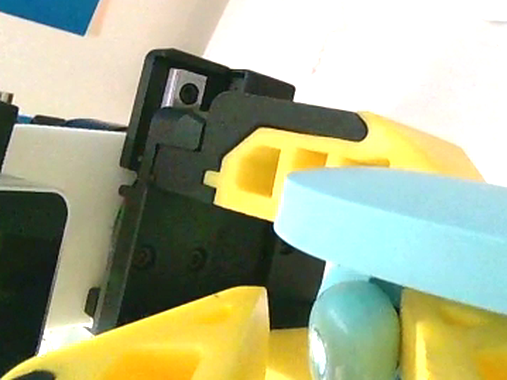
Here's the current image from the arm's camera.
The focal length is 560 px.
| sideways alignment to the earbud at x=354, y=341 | right 0.3 cm |
